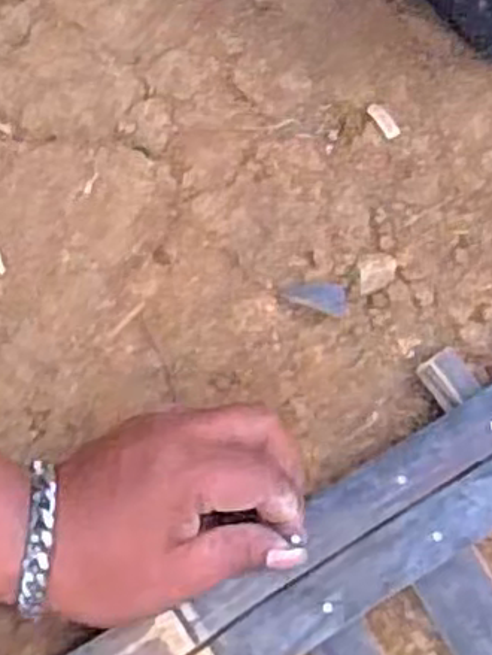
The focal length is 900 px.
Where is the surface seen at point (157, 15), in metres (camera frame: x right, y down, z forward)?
(-0.054, -0.190, 0.525)

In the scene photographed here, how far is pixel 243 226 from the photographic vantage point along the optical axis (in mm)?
503

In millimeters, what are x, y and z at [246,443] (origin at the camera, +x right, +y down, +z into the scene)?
(1, 50, 418)

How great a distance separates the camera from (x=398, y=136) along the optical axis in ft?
1.675

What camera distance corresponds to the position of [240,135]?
0.512 meters

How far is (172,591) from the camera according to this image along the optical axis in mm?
416

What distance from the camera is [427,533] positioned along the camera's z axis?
445 millimetres

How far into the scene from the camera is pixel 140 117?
0.509 metres

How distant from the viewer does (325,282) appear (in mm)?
494

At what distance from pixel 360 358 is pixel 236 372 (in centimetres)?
6.6

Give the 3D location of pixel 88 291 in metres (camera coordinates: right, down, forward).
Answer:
(-0.086, -0.021, 0.494)

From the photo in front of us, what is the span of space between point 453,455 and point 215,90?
24.2 cm

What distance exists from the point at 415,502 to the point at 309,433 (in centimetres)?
6.5

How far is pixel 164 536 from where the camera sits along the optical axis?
15.79 inches

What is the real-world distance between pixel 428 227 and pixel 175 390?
166mm

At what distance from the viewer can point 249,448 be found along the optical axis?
418 mm

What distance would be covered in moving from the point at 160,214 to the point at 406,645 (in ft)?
0.817
